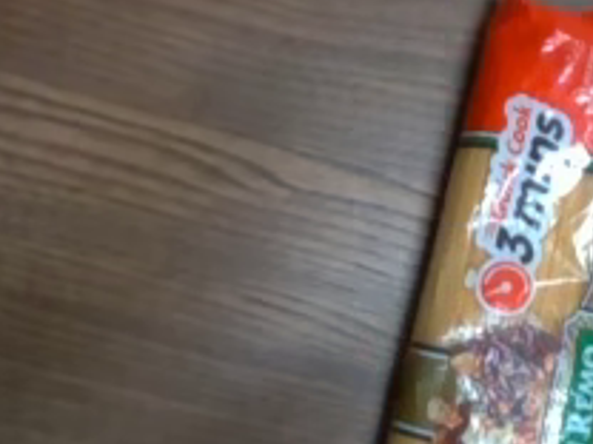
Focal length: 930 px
Give me the range from the camera to the point at (38, 354).
Along the camera's viewing axis, the point at (38, 354) is 343 mm out.

The point at (363, 243) is how far from the camera?
In camera coordinates, the point at (363, 243) has a depth of 346 mm.

From this vantage point, how far off is the point at (543, 118)?
From the lens, the point at (543, 118) is about 311 mm away.

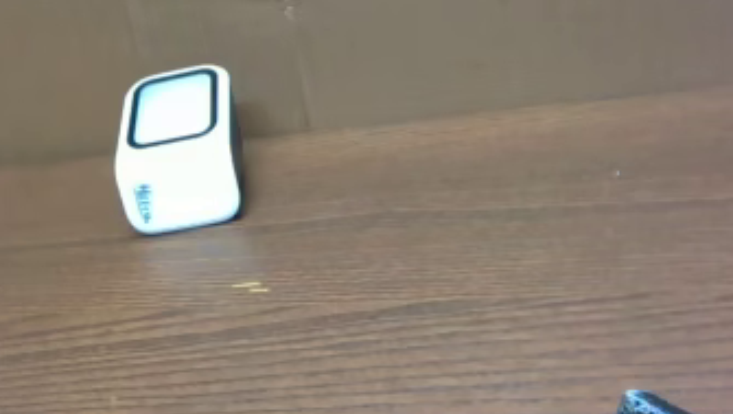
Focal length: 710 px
Give me the range from the camera to the point at (368, 3).
Along the camera's viewing axis, the point at (368, 3) is 595 mm out.

The point at (1, 250) is how far from the camera?
In camera coordinates, the point at (1, 250) has a depth of 551 mm.

From this vantage point, how far off is the point at (88, 360)?
From the lens, the point at (88, 360) is about 412 mm away.

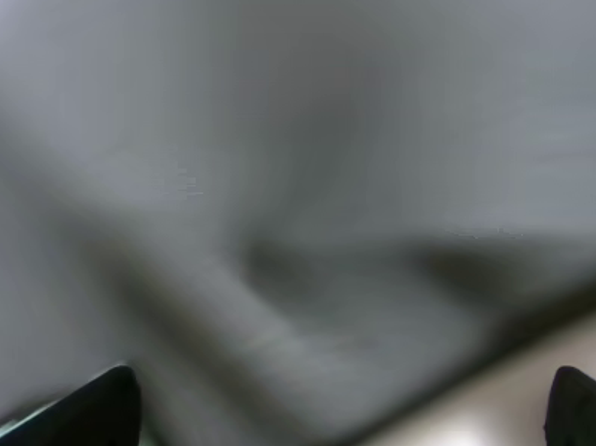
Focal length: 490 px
Give me the range from the camera to the point at (17, 234).
Along the camera's viewing axis, the point at (17, 234) is 151 mm out.

The point at (312, 248) is how far from the camera?
In camera coordinates, the point at (312, 248) has a depth of 130 mm.

From this vantage point, how far off is the point at (211, 139)?
From the lens, the point at (211, 139) is about 133 mm away.

